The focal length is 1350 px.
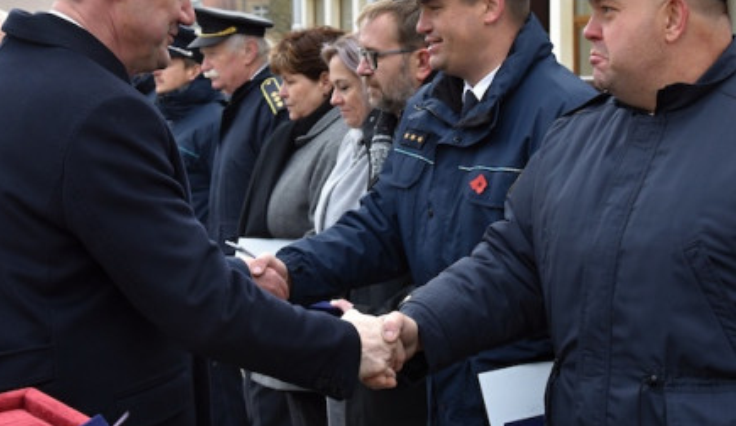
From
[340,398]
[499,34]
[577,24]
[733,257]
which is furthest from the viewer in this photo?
[577,24]

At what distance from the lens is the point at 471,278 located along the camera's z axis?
3163 mm

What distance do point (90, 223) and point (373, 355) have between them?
762 millimetres

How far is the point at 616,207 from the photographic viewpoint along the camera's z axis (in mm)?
2691

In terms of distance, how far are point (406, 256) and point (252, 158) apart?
208 centimetres

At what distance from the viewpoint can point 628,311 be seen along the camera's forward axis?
2623mm

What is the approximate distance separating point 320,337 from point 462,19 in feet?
3.76

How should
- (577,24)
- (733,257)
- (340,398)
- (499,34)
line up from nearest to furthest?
(733,257), (340,398), (499,34), (577,24)

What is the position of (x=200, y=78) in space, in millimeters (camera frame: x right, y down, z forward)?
(-840, -675, 6755)

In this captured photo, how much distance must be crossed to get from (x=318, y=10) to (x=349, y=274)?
2728 centimetres

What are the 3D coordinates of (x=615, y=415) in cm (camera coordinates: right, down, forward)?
(48, 39, 264)

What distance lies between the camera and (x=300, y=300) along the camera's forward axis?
393 centimetres

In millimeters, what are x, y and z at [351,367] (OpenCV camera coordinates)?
(-38, 349, 3059)

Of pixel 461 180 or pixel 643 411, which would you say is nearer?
pixel 643 411

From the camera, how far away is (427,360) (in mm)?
3217

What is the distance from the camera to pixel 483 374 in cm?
311

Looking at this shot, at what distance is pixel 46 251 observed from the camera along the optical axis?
2786 millimetres

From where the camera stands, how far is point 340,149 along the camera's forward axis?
16.0ft

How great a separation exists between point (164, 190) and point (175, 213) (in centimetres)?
6

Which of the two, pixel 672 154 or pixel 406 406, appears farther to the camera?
pixel 406 406

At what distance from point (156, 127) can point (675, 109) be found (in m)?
1.07

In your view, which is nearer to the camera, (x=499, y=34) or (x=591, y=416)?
(x=591, y=416)

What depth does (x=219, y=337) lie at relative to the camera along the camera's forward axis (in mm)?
2845
